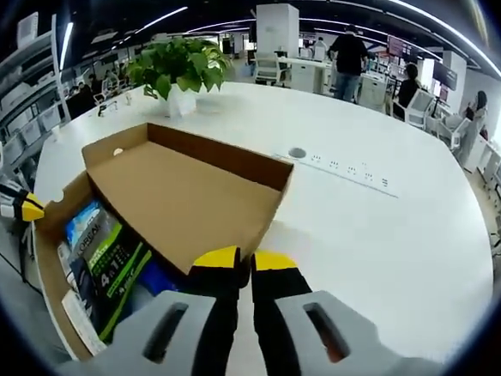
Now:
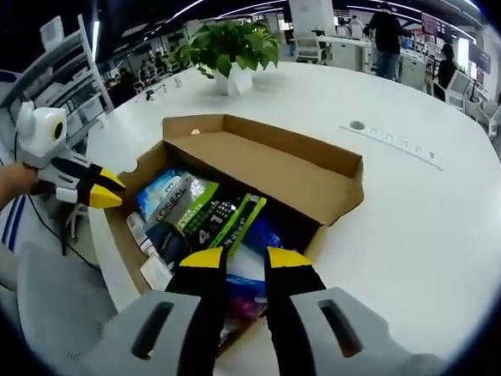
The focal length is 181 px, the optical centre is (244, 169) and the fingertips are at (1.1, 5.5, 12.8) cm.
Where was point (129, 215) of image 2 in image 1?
[59, 245]
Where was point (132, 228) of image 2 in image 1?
[61, 259]
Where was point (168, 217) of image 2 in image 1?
[85, 253]
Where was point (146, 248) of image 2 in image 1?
[71, 280]
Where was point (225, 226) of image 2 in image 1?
[121, 272]
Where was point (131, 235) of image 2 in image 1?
[60, 266]
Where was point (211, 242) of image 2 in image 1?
[109, 287]
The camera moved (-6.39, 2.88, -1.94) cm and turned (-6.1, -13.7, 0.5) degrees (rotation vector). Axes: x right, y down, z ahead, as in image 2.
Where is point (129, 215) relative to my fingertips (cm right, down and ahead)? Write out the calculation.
Same point in image 1: (59, 245)
Lens distortion: too large to triangulate
Depth by eye ≈ 26.9 cm
Right of the camera ≈ -20.4 cm
Down from the camera ≈ 8.1 cm
From the fingertips = (right, down, depth) − fingertips = (-20.4, 8.1, 26.9) − (1.1, 5.5, 12.8) = (-21.5, 2.6, 14.1) cm
Between the fingers? no
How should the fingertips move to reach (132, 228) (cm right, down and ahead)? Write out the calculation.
Same point in image 1: (61, 259)
Lens distortion: too large to triangulate
Depth by eye ≈ 24.0 cm
Right of the camera ≈ -18.0 cm
Down from the camera ≈ 9.6 cm
From the fingertips = (right, down, depth) − fingertips = (-18.0, 9.6, 24.0) − (1.1, 5.5, 12.8) = (-19.1, 4.1, 11.2) cm
Between the fingers? no
